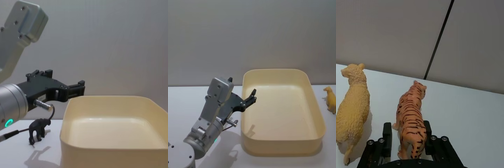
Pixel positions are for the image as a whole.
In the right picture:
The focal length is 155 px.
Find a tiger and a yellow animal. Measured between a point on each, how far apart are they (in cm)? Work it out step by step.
Tiger: at (411, 117), depth ≈ 15.8 cm
Yellow animal: at (352, 110), depth ≈ 13.8 cm
Difference in the image plane ≈ 5.4 cm
Depth difference = 15.8 − 13.8 = 2.0 cm
Distance = √(difference in the image plane² + depth difference²) = √(5.4² + 2.0²) = 5.8 cm
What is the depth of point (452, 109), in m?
0.27
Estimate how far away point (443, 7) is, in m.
0.24
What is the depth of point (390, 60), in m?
0.30
